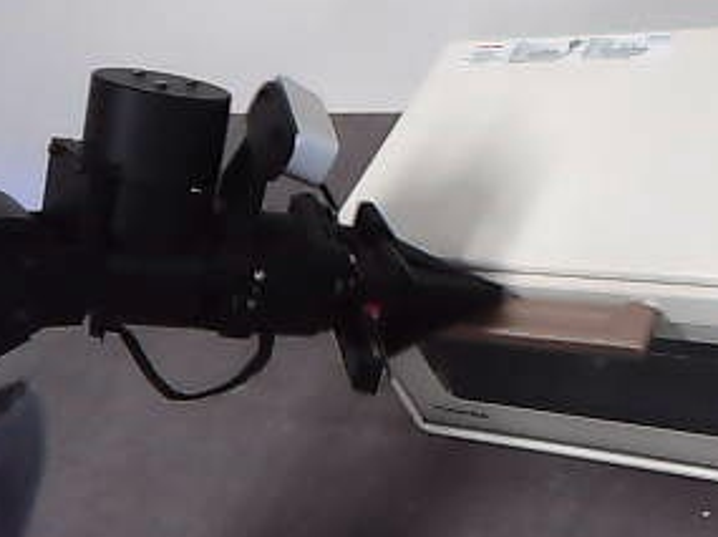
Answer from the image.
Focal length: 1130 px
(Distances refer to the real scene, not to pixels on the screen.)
From the point at [610, 293] to the point at [220, 354] it is 46.8 centimetres.
Between the point at [389, 513] and the point at [610, 293], the object deeper in the scene is the point at [389, 513].
The camera sees the point at [439, 74] at a depth of 75.1 centimetres.
In this photo, of the point at [220, 354] and the point at [507, 102], the more distant one is the point at [220, 354].
Between the point at [192, 152] and the point at [54, 54], the lens is nearest to the point at [192, 152].
The actual distance between the point at [54, 54] and the point at [192, 152] is close to 88.8 centimetres.
The straight-line distance between the point at [389, 513] and the point at [439, 74] is 29.5 centimetres.
